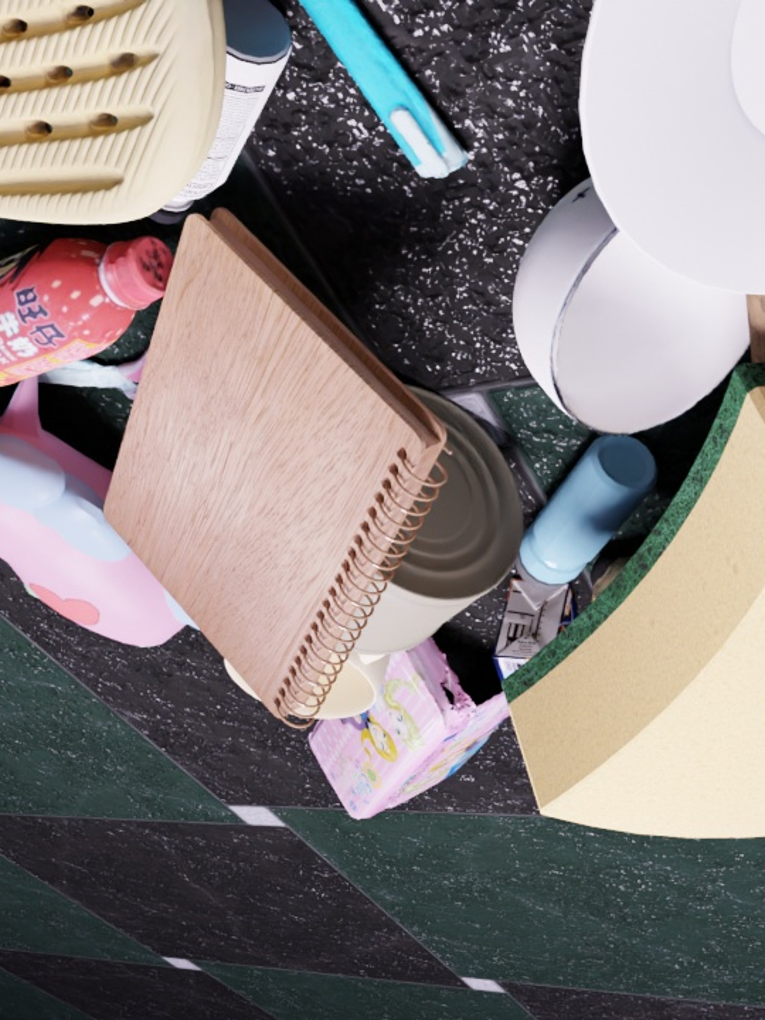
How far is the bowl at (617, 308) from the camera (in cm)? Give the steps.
Opposite edges: (527, 244), (719, 385)
Actual size ≈ 9.9 cm
Size in pixels = √((719 − 527)² + (385 − 244)²) = 238 px
Focal length ≈ 1300 px
Depth = focal length × actual size / size in pixels = 1300 × 9.9 / 238 = 54.1 cm
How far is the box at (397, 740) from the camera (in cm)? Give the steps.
Opposite edges: (360, 818), (499, 693)
Actual size ≈ 14.1 cm
Size in pixels = √((499 − 360)² + (818 − 693)²) = 187 px
Depth = focal length × actual size / size in pixels = 1300 × 14.1 / 187 = 98.0 cm
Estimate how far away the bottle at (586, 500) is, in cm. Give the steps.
Opposite edges: (641, 442), (525, 579)
Actual size ≈ 10.0 cm
Size in pixels = √((641 − 525)² + (579 − 442)²) = 180 px
Depth = focal length × actual size / size in pixels = 1300 × 10.0 / 180 = 72.2 cm
